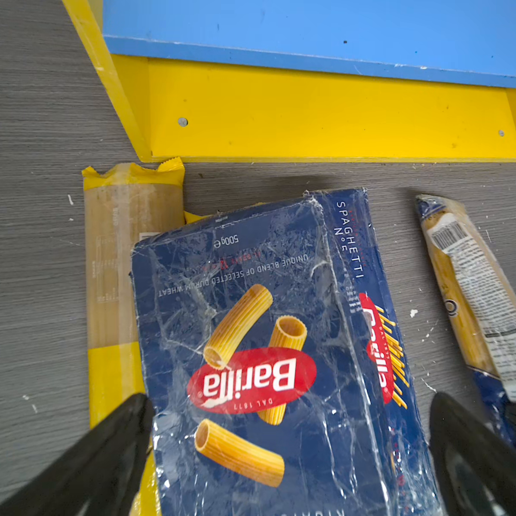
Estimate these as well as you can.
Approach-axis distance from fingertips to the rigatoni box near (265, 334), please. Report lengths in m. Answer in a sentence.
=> Along where the gripper points, the separation between its tips and the rigatoni box near (265, 334) is 0.083 metres.
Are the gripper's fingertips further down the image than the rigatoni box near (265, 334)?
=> Yes.
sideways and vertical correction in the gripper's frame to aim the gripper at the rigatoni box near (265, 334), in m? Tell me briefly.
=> You'd move 0.011 metres to the left and 0.045 metres down.
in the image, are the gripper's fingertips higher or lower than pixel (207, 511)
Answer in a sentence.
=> The gripper's fingertips are higher in the image.
